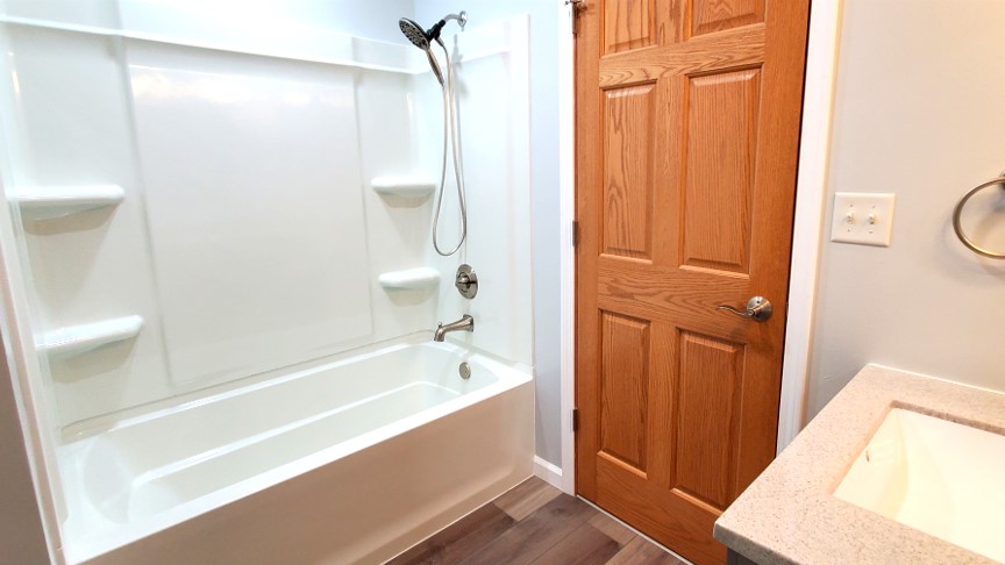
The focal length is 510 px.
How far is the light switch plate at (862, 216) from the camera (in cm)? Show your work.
Edge pixels: (831, 219), (893, 219)
Actual size ~ 14.4 cm
Apparent size = 893 - 831 = 62 px
Depth = focal length * actual size / apparent size = 510 * 14.4 / 62 = 118.5 cm
